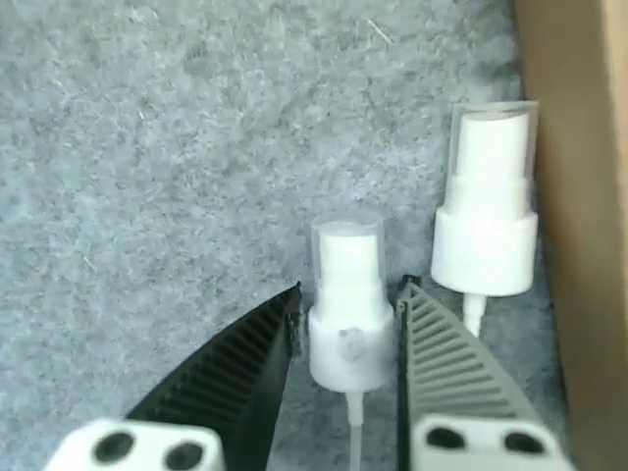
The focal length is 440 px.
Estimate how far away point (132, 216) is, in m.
0.12
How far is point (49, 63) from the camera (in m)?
0.11
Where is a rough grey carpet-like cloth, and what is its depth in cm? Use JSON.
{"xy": [178, 134], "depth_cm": 11.2}
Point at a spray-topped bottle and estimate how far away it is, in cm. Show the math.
Location: (351, 326)
Edges: (310, 343), (394, 339)
Span in the image = √((394 - 310)² + (343 - 339)²) = 84 px
Real span ≈ 2.0 cm
Depth = focal length · real span / span in the image = 440 · 2.0 / 84 = 10.5 cm
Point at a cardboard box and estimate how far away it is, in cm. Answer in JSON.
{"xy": [574, 39], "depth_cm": 7.4}
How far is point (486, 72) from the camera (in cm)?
10.2
